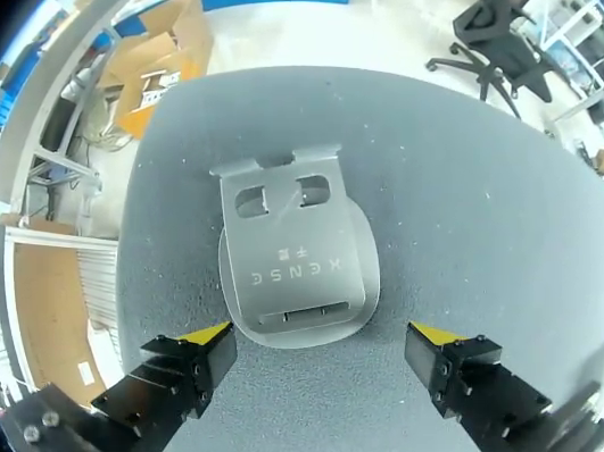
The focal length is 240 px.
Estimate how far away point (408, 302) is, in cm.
12.8
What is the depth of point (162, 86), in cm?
68.5
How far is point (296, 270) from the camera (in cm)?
10.7
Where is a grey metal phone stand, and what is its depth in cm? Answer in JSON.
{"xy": [296, 261], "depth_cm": 10.7}
